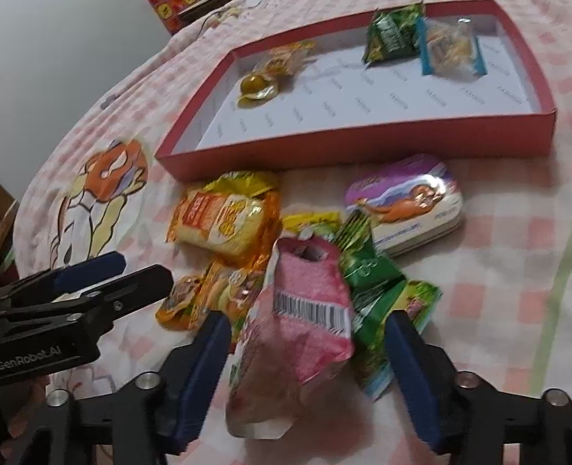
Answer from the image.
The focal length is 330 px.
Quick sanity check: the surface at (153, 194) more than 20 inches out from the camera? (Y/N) N
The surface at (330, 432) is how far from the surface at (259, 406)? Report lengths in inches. 1.7 inches
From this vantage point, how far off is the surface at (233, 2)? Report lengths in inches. 34.0 inches
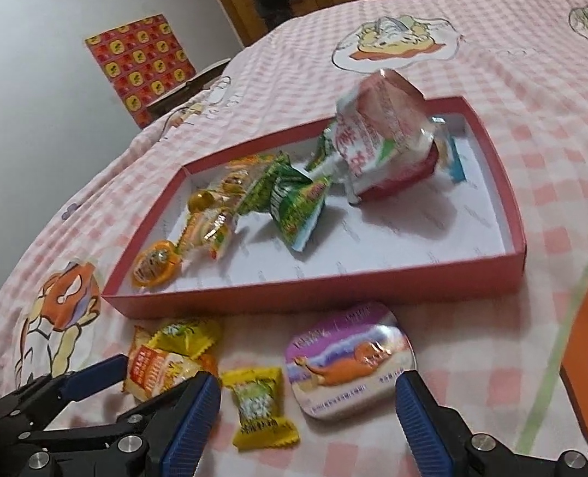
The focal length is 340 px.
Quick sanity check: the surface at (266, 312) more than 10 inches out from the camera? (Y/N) N
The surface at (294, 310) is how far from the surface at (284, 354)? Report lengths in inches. 1.0 inches
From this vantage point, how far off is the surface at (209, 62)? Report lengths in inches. 106.7 inches
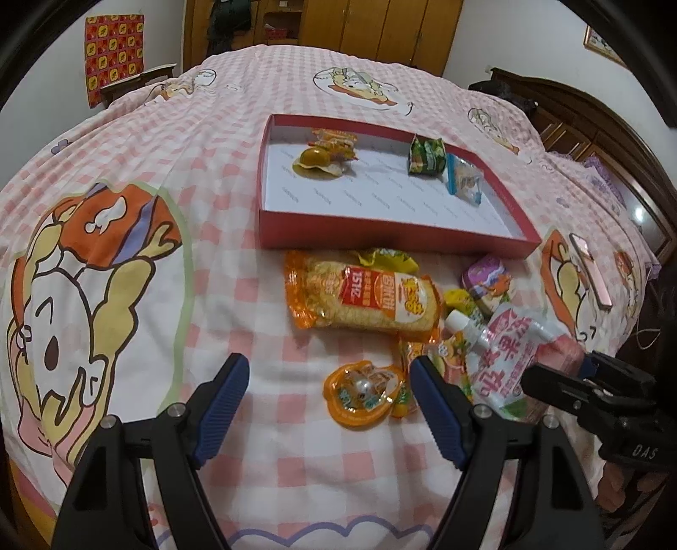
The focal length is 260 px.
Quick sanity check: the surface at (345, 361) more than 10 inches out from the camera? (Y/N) N
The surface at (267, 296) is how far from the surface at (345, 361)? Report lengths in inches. 2.5 inches
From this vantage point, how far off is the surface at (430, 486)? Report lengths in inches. 4.1 inches
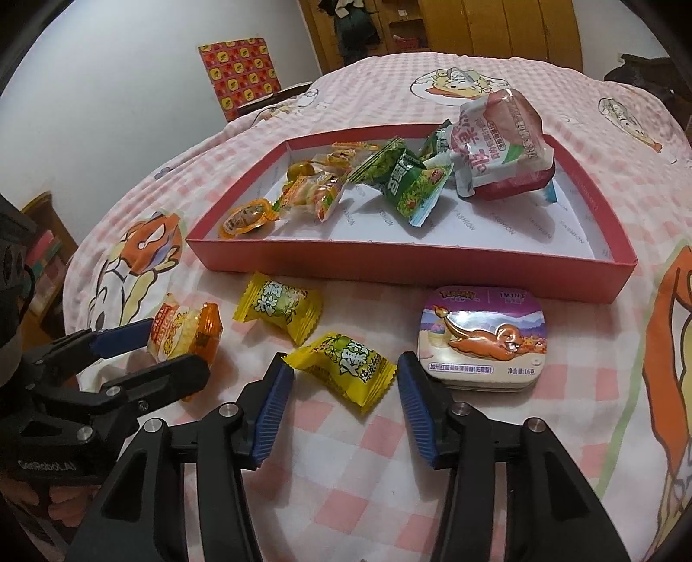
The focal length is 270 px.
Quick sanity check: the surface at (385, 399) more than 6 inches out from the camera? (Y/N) N
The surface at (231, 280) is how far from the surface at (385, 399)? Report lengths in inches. 5.3 inches
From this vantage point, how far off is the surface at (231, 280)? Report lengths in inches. 7.0 inches
